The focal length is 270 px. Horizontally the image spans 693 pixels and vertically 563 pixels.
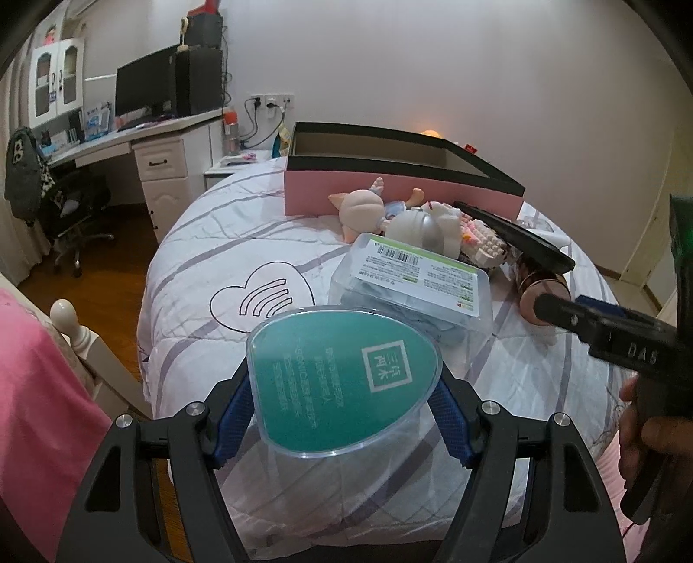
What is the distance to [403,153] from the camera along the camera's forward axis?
1.409ft

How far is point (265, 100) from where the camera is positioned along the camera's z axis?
3.831ft

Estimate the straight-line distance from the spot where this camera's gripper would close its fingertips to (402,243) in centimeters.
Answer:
8.0

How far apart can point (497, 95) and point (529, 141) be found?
0.371 meters

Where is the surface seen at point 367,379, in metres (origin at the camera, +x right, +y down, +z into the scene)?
(0.009, 0.030, 0.082)

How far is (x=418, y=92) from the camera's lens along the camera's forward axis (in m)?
1.121

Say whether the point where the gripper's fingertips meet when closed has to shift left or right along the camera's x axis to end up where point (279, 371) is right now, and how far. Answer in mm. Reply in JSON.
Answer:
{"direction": "left", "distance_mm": 19}

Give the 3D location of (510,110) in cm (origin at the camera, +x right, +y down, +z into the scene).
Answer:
(100.4, -103.0, 108.5)

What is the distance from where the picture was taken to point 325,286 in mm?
171

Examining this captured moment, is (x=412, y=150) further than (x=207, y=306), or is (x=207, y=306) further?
(x=412, y=150)

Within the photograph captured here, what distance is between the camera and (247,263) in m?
0.182

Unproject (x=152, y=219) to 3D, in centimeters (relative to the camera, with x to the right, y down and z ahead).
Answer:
(-95.9, -33.5, 109.0)

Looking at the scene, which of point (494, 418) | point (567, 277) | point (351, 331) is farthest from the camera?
point (567, 277)

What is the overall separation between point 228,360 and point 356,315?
0.075 meters

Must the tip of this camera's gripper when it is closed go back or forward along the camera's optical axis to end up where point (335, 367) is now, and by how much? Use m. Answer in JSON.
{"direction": "back", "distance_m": 0.048}

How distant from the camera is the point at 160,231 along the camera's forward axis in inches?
45.10

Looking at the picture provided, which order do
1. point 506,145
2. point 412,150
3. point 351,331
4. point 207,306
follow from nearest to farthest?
point 351,331 < point 207,306 < point 412,150 < point 506,145

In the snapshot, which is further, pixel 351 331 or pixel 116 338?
pixel 116 338

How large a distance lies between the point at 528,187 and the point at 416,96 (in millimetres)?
960

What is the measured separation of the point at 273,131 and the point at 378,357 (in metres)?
1.538

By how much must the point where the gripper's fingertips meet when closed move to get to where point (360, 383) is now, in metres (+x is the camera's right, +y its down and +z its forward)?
(0.007, -0.004, -0.050)

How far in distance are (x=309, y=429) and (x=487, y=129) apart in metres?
1.712

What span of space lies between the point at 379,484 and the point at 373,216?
0.187m

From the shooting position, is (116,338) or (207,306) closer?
(207,306)

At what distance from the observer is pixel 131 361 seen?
0.789 meters

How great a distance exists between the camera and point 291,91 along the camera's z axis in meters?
1.150

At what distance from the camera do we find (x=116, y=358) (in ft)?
1.496
